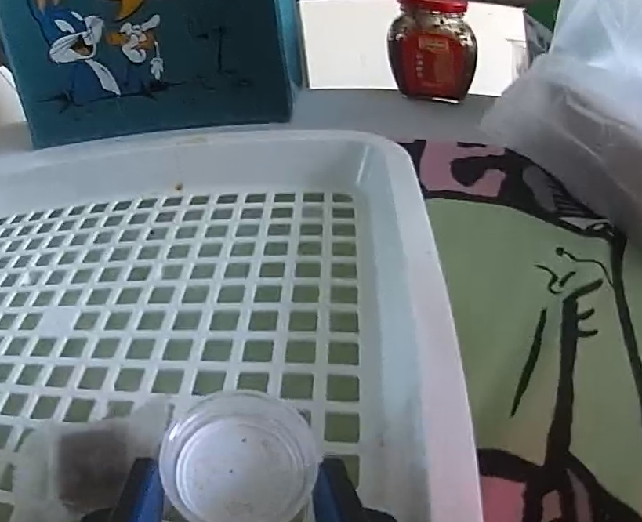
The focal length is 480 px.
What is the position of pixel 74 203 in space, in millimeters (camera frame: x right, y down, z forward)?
(-151, -41, 273)

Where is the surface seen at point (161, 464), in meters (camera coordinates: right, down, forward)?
(-0.039, 0.050, 0.107)

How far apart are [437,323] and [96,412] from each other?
0.121 meters

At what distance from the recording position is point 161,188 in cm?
27.2

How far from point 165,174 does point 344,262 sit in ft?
0.414

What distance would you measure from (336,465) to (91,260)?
0.173 metres

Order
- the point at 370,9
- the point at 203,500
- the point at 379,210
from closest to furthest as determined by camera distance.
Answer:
the point at 203,500 → the point at 379,210 → the point at 370,9

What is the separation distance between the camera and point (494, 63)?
0.440 m

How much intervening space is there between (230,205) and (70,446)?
0.518 feet

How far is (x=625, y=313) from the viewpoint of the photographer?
198 mm

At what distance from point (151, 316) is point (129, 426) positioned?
0.068m

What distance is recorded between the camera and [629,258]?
0.229 metres

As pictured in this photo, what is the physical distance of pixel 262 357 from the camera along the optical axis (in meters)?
0.170

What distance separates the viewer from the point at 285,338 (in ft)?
0.582

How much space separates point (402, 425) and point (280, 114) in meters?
0.305

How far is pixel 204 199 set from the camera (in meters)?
0.262

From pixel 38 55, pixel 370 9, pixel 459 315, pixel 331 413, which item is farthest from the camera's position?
pixel 370 9

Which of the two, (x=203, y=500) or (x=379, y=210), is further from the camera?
(x=379, y=210)

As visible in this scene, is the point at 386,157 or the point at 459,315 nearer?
the point at 459,315

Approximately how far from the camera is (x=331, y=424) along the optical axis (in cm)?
14.8

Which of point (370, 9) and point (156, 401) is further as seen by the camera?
point (370, 9)

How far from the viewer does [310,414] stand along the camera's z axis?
5.92 inches

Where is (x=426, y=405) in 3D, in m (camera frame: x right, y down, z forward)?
(0.030, 0.039, 0.127)
